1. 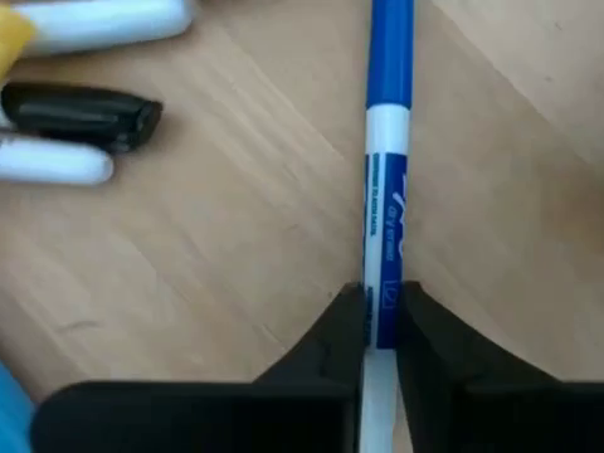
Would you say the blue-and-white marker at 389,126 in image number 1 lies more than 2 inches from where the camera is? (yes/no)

Yes.

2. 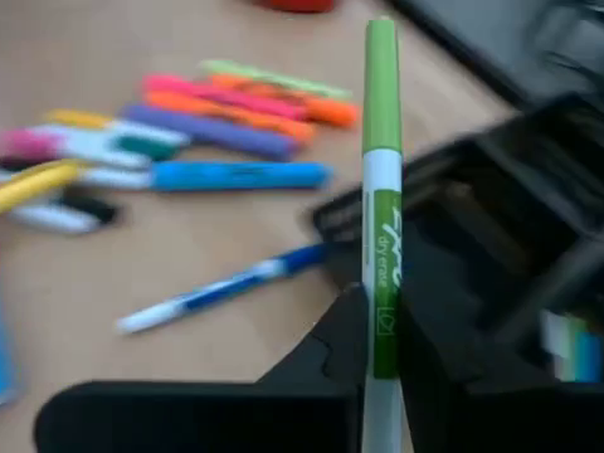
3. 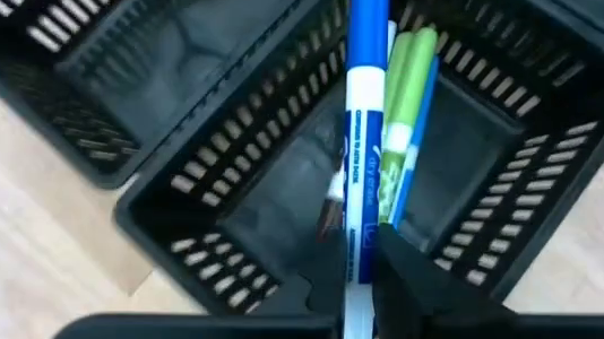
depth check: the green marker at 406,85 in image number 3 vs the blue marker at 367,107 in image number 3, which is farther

The green marker.

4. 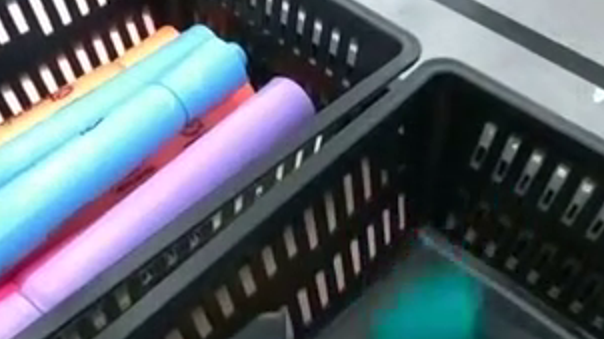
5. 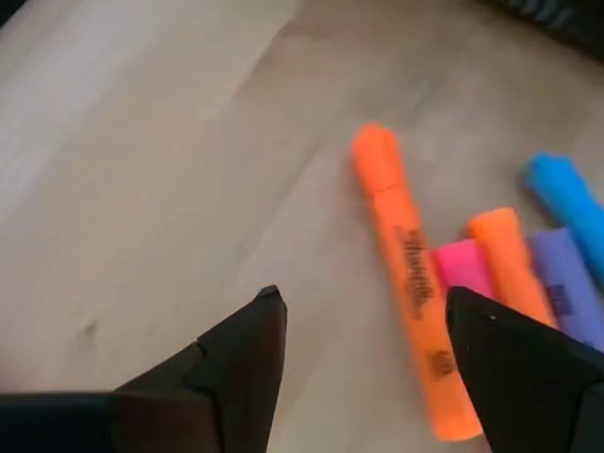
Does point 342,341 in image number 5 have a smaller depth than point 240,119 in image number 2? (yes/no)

Yes.

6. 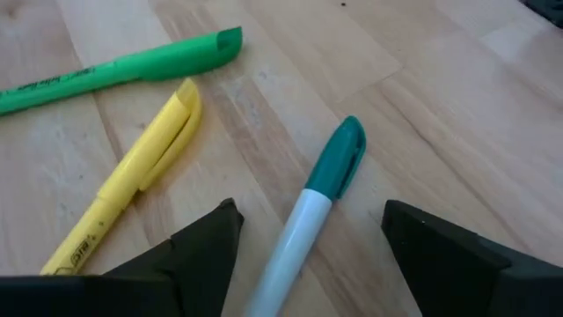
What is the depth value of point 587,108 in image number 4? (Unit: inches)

About 56.1 inches.

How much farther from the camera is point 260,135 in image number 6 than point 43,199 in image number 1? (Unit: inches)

1.4 inches.

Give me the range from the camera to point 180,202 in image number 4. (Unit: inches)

About 6.5 inches.

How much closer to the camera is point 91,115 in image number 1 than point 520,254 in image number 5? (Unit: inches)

2.2 inches.

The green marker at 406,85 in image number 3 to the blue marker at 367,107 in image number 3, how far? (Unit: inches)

About 2.9 inches.

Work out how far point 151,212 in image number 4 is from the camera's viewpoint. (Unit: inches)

About 6.4 inches.

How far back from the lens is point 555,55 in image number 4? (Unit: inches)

About 60.6 inches.

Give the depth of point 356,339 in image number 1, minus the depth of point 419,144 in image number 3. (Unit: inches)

-4.0 inches.

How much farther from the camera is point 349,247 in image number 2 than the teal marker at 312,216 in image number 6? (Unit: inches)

5.5 inches.

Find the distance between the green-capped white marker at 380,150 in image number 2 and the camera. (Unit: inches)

About 4.1 inches.

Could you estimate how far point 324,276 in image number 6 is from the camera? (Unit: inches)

About 4.2 inches.

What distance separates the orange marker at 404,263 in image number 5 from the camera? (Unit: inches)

About 5.8 inches.

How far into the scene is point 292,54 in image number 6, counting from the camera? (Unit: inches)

About 5.8 inches.

